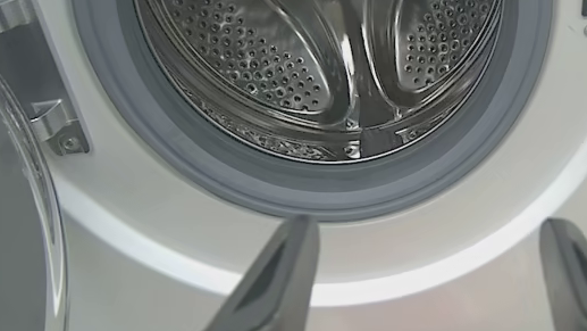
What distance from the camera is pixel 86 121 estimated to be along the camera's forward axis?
1.417 ft

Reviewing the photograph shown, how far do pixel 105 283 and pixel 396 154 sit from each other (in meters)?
0.24

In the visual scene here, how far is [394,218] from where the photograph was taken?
44.8 cm

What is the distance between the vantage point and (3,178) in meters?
0.28

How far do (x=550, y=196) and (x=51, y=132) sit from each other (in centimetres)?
36.5

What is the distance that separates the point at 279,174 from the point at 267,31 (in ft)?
1.19

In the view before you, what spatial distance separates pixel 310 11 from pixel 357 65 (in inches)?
3.57

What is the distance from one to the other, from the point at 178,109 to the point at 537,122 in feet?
0.88

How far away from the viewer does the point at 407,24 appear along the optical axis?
0.72 meters

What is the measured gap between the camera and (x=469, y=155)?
41.2 centimetres

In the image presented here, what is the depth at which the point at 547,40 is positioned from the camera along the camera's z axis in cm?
37.0

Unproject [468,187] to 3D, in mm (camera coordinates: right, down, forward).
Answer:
(139, 18, 431)

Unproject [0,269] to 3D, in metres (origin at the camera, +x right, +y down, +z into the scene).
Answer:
(-0.139, 0.051, 0.309)

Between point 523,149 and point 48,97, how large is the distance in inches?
13.30

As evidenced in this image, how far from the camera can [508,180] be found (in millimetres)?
424

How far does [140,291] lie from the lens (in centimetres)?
47.0

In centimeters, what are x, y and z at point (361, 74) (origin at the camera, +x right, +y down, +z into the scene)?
(9.4, -12.4, 76.6)

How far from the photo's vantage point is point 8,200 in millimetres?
289
